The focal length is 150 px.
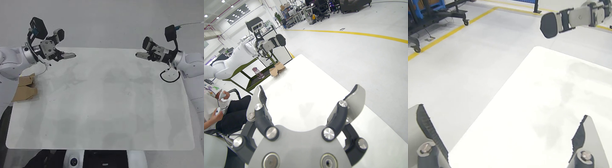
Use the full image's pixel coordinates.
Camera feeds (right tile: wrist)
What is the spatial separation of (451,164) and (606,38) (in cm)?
285.3

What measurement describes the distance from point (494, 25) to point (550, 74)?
2203mm

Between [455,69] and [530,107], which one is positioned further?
[455,69]

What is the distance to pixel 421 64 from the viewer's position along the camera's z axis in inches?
66.26

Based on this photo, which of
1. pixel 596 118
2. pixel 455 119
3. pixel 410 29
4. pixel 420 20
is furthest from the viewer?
pixel 420 20

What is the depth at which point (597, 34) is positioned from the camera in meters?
2.536

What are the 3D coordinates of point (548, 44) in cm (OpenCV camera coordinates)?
(54.3, -54.7, 215.4)

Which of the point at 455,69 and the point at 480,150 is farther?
the point at 455,69

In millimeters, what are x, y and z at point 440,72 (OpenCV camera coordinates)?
(-743, -120, 1572)

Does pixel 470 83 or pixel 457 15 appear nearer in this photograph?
pixel 470 83

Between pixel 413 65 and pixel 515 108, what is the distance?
1.664 metres

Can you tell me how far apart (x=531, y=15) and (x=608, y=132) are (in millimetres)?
2988

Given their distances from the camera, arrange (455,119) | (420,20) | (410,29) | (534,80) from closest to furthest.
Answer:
(534,80), (455,119), (410,29), (420,20)

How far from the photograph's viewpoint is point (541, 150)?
1.163 ft

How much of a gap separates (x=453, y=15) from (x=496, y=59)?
4.148ft

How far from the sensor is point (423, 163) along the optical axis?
64 millimetres

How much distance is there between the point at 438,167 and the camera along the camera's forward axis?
0.214 ft

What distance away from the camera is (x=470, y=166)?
0.309m

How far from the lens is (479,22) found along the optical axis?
8.647ft

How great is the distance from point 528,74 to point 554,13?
24.9 centimetres

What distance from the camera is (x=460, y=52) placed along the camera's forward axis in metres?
1.890

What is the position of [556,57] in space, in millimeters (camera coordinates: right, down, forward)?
(215, -119, 698)

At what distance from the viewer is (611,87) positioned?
1.870ft
